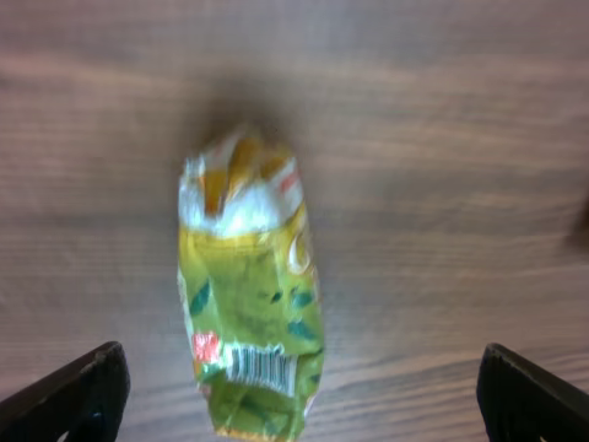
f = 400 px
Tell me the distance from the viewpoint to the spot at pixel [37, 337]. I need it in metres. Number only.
0.212
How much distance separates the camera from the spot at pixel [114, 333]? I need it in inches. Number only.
8.4
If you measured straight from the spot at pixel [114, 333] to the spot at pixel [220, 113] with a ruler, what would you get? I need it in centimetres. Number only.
12.9
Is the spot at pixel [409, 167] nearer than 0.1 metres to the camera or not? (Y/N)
N
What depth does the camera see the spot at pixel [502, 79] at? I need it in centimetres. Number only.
19.5
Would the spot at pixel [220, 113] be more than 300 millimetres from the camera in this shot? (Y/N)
N
